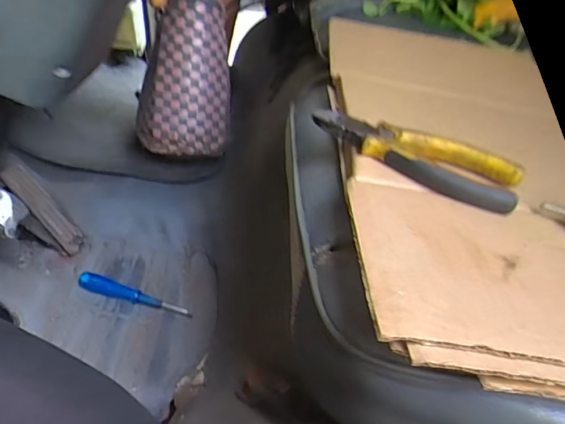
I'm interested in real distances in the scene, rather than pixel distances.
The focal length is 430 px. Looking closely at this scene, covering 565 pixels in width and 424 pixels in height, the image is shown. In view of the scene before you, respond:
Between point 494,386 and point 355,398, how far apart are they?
0.249ft

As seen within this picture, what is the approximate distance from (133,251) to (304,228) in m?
0.550

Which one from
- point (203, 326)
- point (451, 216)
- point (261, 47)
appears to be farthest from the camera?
point (261, 47)

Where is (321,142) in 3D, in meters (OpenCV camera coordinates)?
(0.035, -0.063, 0.391)

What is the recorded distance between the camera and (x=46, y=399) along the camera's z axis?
269 mm

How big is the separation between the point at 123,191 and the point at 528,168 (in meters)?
0.743

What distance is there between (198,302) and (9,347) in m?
0.425

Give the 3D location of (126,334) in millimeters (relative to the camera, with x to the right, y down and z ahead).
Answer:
(-235, 185, 656)

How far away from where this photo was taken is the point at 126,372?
1.998 feet

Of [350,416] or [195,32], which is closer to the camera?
[350,416]

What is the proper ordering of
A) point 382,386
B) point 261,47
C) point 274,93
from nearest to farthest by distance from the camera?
point 382,386
point 274,93
point 261,47

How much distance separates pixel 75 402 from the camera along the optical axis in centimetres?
27.2

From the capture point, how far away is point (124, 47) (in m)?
1.334

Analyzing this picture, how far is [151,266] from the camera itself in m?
0.767

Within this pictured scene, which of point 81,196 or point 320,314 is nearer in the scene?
point 320,314

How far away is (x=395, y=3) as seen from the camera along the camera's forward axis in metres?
0.655

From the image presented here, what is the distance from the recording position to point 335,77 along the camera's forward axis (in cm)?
44.5

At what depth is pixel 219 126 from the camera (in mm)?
875

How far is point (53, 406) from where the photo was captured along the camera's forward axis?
266 mm

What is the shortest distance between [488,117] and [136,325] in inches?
22.11

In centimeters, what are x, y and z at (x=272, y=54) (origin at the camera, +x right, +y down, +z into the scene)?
(-2.9, -43.1, 118.5)

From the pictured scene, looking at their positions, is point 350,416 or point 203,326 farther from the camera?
point 203,326

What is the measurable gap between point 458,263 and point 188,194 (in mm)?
699
